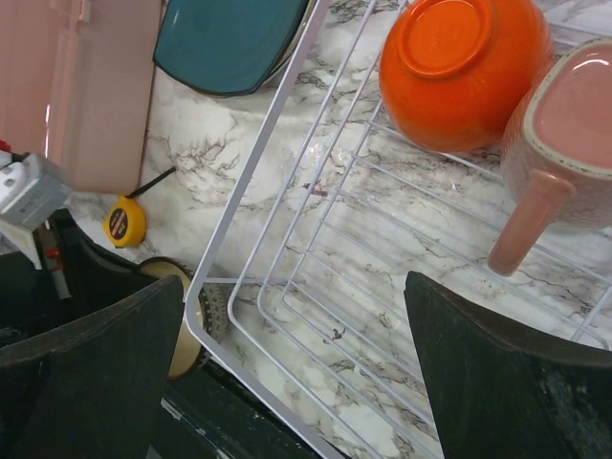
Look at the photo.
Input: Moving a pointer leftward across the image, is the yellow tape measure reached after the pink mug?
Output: Yes
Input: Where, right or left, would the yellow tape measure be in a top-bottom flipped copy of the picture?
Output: Left
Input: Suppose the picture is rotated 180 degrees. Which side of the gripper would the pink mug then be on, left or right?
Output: Left
